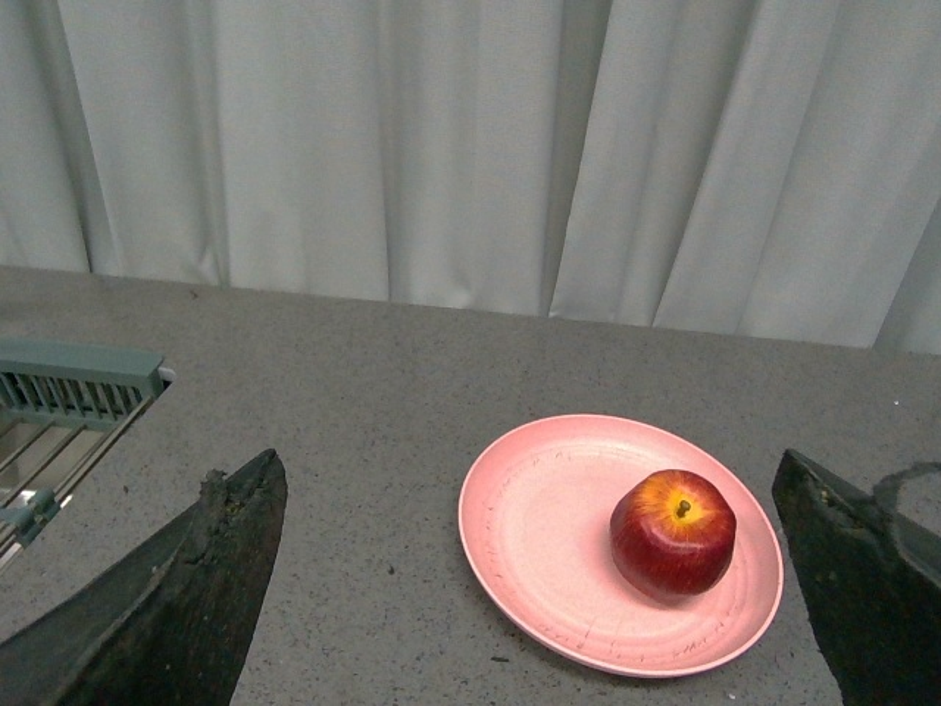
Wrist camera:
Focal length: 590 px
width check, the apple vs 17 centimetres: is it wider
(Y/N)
N

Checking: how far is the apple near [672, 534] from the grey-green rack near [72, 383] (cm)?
They're about 60.9 centimetres apart.

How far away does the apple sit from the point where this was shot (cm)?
Somewhere near 36.0 centimetres.

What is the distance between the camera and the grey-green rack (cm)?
It's 61.7 centimetres away.

